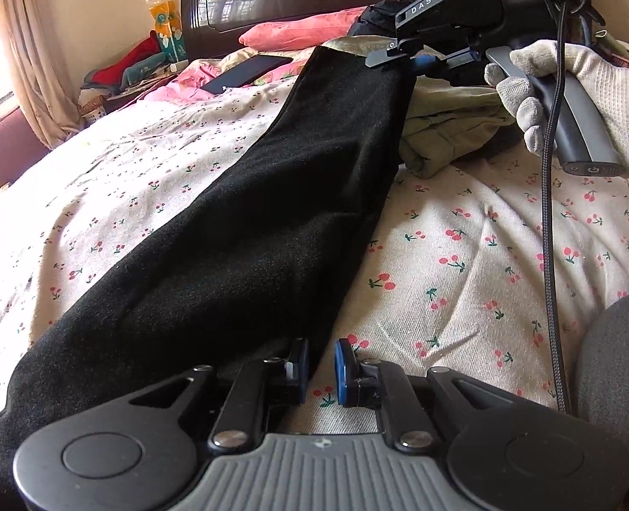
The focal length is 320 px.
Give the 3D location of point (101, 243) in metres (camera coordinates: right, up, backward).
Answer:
(-0.215, 0.015, -0.267)

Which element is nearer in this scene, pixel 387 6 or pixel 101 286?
pixel 101 286

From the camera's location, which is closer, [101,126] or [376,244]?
[376,244]

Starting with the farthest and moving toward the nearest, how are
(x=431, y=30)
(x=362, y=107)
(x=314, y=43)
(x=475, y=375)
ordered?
(x=314, y=43), (x=362, y=107), (x=431, y=30), (x=475, y=375)

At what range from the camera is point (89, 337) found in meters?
0.145

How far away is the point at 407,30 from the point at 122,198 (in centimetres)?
32.6

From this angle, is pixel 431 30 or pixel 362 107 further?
pixel 362 107

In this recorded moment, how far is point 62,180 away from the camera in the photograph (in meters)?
0.443

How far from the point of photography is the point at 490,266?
180 millimetres

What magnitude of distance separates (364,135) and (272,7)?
1.031m

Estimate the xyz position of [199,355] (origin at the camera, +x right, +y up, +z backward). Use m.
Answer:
(-0.061, -0.052, -0.153)

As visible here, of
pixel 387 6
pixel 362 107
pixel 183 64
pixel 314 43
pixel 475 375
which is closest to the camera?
pixel 475 375

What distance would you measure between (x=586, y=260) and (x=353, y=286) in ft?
0.640

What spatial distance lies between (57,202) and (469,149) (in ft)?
1.894

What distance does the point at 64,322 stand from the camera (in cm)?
14.7

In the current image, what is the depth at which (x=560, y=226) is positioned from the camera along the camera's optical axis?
0.207 meters

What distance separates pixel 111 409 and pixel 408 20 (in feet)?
0.898

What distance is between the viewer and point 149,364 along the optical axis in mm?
146

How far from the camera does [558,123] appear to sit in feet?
0.441

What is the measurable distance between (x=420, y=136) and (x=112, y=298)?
0.921 feet

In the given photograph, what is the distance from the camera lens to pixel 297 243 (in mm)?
196

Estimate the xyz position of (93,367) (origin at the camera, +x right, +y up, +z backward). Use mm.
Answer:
(-125, -61, -138)

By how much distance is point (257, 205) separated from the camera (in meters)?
0.209
